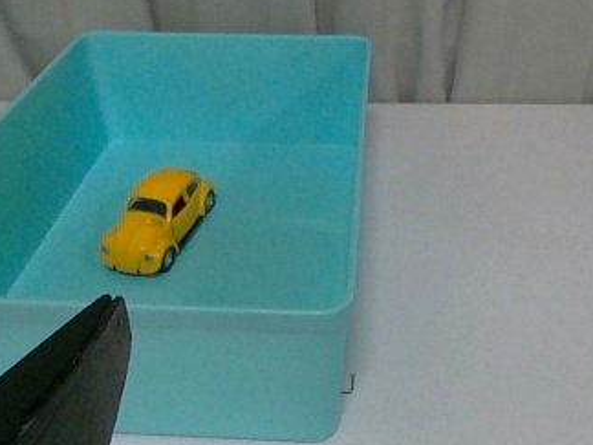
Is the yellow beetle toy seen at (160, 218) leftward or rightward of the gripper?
left
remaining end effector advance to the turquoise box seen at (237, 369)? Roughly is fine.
17 centimeters
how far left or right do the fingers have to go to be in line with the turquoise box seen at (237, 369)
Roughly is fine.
left: 6 centimeters
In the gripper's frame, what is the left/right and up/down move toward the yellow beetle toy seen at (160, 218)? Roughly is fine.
left: 13 centimeters, then down: 21 centimeters
